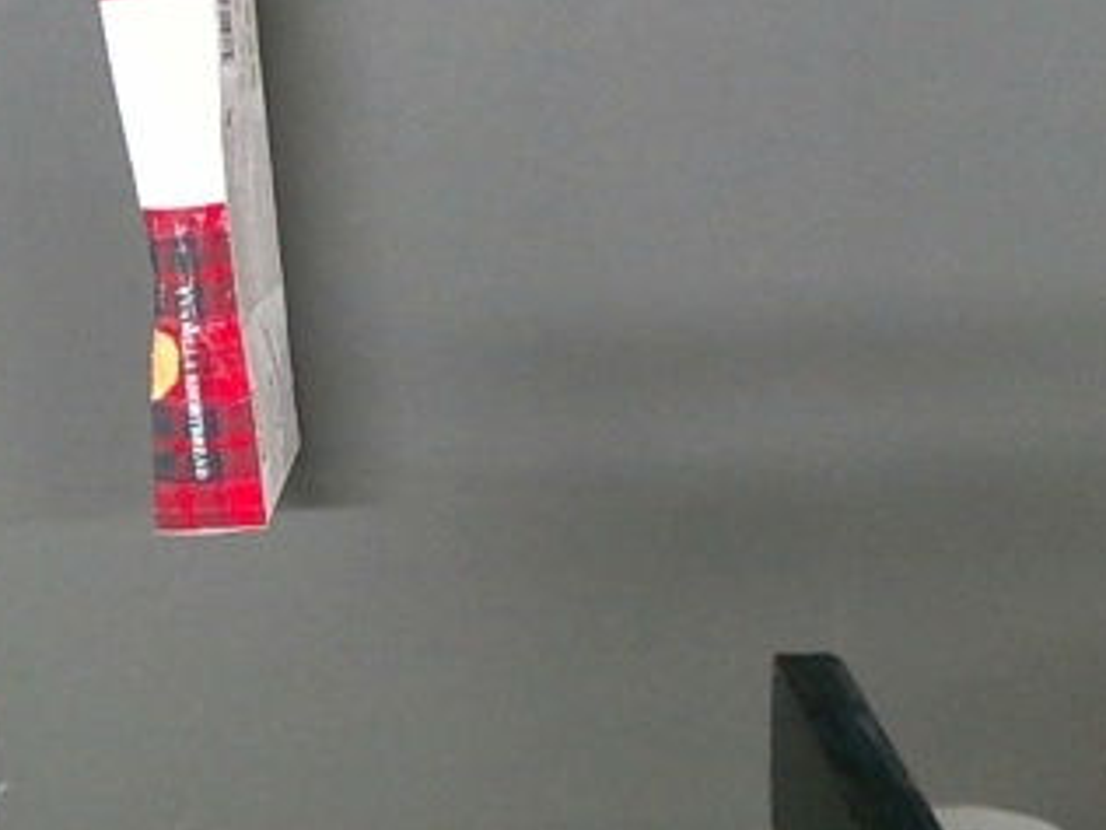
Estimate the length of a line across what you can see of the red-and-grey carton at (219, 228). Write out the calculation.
Physical size ≈ 5.0 cm
Endpoints: (147, 237), (279, 222)
Size in pixels = √((279 − 147)² + (237 − 222)²) = 133 px
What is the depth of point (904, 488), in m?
0.558
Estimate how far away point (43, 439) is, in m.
0.551
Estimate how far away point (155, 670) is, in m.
0.572
